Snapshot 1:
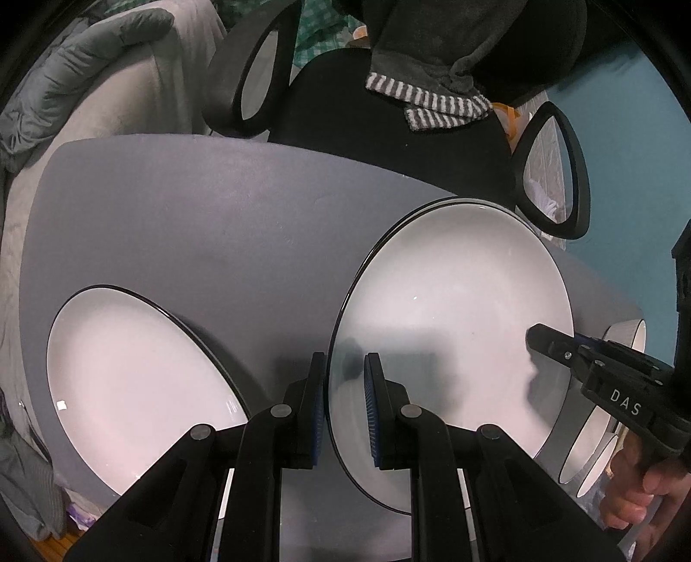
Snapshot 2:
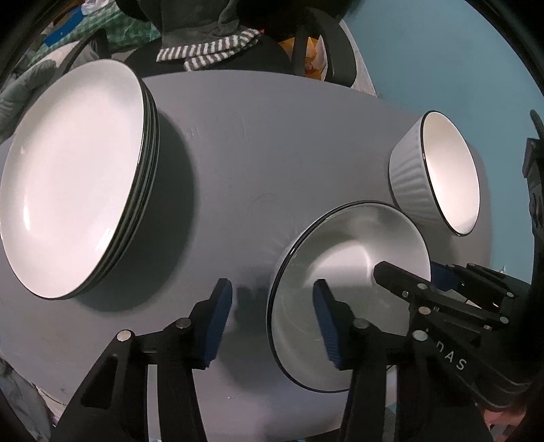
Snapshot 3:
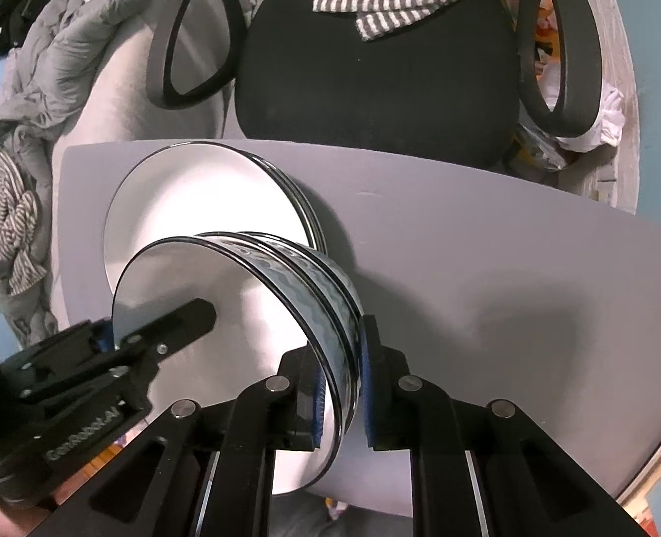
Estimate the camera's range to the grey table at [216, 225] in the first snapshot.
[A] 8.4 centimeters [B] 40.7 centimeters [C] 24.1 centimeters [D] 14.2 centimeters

[D] 14.2 centimeters

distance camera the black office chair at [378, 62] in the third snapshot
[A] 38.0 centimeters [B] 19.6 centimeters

[A] 38.0 centimeters

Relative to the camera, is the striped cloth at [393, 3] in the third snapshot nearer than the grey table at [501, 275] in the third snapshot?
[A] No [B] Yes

[A] No

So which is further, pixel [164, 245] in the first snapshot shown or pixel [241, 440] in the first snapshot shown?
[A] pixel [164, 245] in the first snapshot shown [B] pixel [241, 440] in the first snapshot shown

[A] pixel [164, 245] in the first snapshot shown

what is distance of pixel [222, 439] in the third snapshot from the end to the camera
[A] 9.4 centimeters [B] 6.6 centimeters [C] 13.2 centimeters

[B] 6.6 centimeters

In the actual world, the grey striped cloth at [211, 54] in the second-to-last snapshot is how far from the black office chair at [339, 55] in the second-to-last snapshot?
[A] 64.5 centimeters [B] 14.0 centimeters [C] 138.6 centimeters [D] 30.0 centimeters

[D] 30.0 centimeters

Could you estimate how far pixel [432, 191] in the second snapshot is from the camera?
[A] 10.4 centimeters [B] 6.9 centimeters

[A] 10.4 centimeters

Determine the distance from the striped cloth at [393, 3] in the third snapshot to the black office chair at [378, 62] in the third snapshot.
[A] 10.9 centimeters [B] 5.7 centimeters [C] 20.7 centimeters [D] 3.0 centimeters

[A] 10.9 centimeters

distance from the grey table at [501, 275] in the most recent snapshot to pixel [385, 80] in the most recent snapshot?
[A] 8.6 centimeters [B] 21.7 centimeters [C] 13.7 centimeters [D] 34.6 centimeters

[D] 34.6 centimeters

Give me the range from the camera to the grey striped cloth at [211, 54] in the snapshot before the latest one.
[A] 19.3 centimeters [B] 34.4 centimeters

[B] 34.4 centimeters

